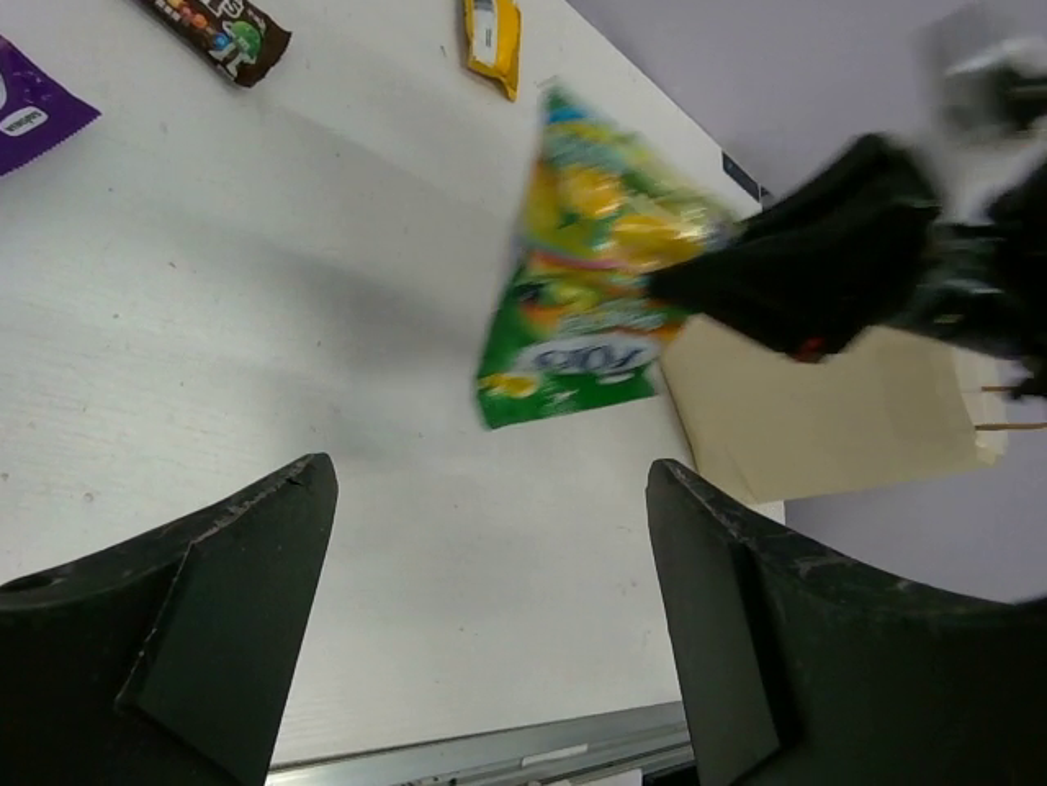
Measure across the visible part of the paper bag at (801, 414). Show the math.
Real span ≈ 25.8 cm
Edge pixels: (678, 407), (973, 426)
Apparent span = √((973 - 678)² + (426 - 407)²) = 296 px
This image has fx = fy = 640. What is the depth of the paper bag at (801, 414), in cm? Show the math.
Depth = focal length × real span / apparent span = 640 × 25.8 / 296 = 55.8 cm
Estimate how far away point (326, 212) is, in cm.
43.2
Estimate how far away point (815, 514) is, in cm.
85.2
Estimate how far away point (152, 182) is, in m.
0.356
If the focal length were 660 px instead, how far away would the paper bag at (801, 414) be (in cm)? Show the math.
Depth = focal length × real span / apparent span = 660 × 25.8 / 296 = 57.5 cm
